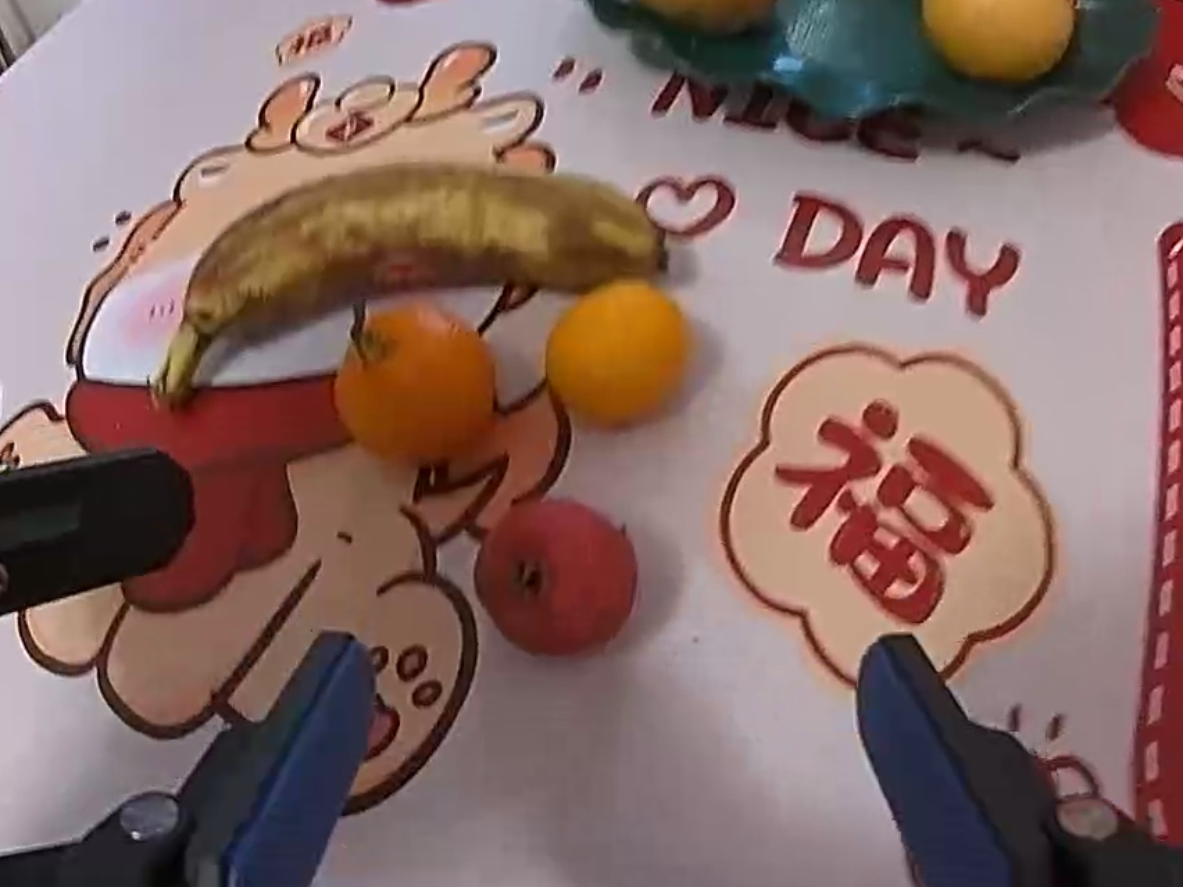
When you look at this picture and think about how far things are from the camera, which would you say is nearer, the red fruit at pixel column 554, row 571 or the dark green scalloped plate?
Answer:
The red fruit.
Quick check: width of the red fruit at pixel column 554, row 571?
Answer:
1.3 in.
